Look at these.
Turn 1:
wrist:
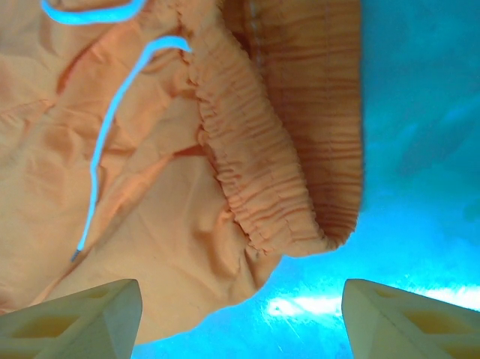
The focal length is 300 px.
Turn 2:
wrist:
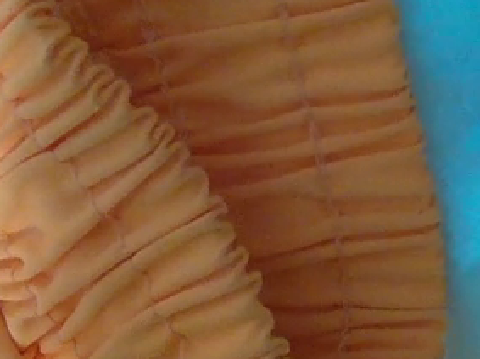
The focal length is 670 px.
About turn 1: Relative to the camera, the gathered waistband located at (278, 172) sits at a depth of 12.2 cm.
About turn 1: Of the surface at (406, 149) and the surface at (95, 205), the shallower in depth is the surface at (406, 149).
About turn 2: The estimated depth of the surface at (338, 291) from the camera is 8.7 cm.
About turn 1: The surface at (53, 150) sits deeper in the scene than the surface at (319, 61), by 8.9 cm.
